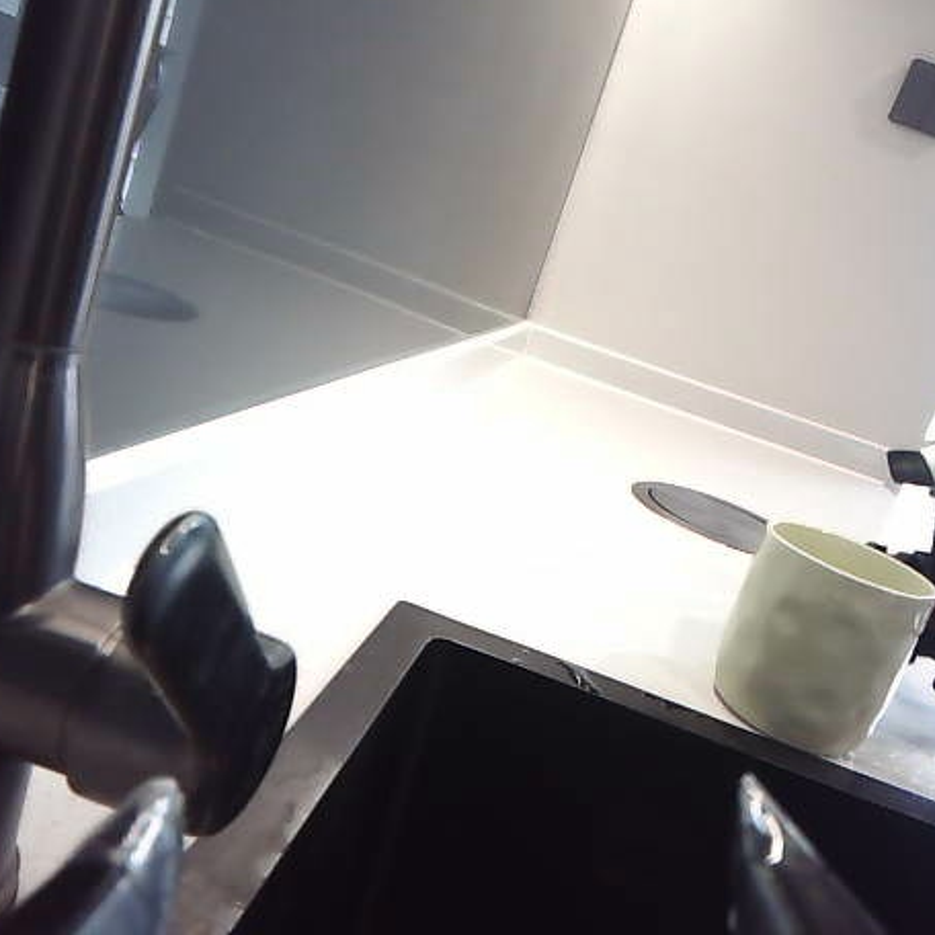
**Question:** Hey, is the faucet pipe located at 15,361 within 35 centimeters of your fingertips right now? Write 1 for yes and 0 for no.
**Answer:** 1

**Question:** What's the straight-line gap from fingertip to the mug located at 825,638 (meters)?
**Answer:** approx. 0.393 meters

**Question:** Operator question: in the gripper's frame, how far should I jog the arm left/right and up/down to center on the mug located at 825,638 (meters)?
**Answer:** 0.143 meters right, 0.224 meters down

